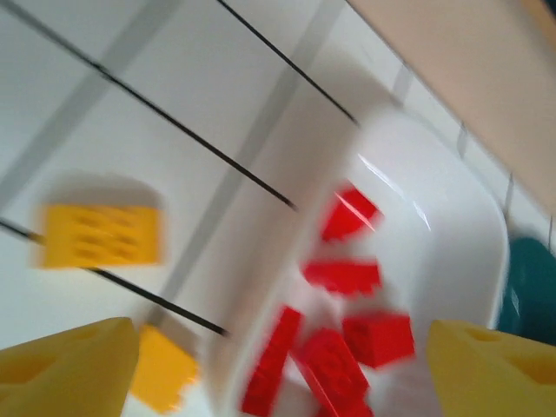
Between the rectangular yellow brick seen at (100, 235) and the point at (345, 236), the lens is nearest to the rectangular yellow brick seen at (100, 235).
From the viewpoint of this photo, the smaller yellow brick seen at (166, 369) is 0.18 m away.
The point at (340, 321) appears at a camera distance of 0.26 m.
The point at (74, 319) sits 0.18 m from the camera.
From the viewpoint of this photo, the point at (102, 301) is 0.19 m away.
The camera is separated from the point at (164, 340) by 0.19 m.
